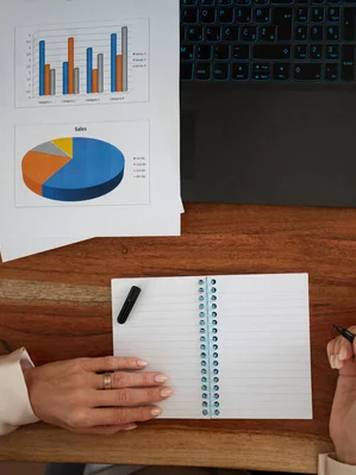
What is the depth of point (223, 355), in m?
0.832
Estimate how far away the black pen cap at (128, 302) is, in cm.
84.4
